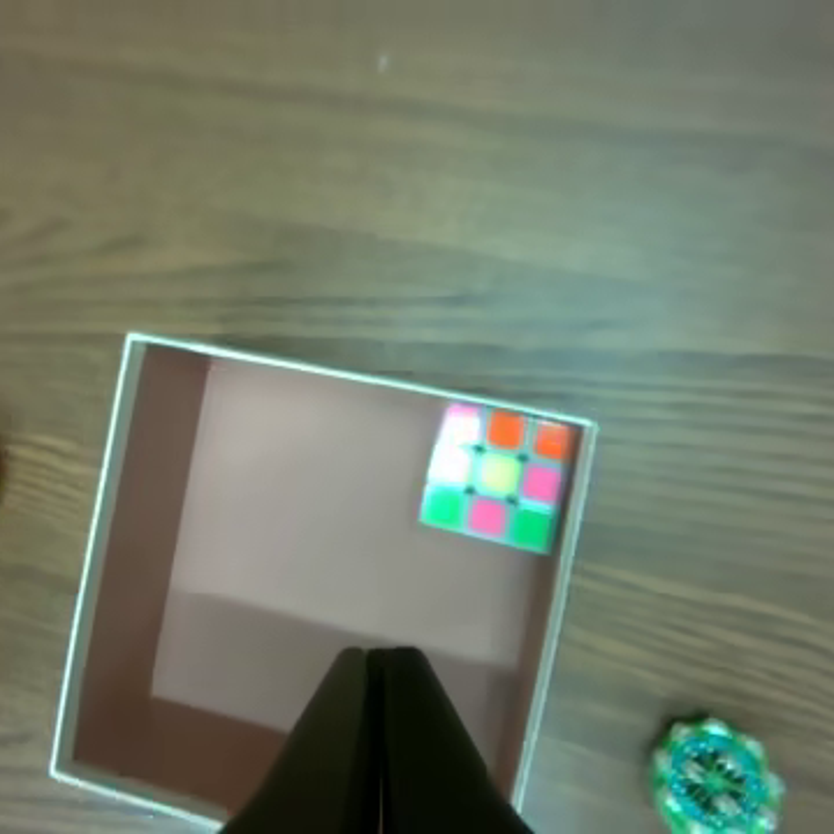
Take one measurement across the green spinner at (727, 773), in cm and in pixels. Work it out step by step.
True size: about 5.3 cm
Edges: (649, 773), (777, 773)
Size in the image = 777 - 649 = 128 px
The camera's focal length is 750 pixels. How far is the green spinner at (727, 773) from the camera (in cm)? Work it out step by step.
Distance from the camera = focal length * true size / size in the image = 750 * 5.3 / 128 = 31.1 cm
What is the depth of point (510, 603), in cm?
37.3
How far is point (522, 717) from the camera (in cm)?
30.6
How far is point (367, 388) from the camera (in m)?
0.39
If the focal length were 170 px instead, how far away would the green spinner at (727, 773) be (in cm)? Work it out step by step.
Distance from the camera = focal length * true size / size in the image = 170 * 5.3 / 128 = 7.0 cm
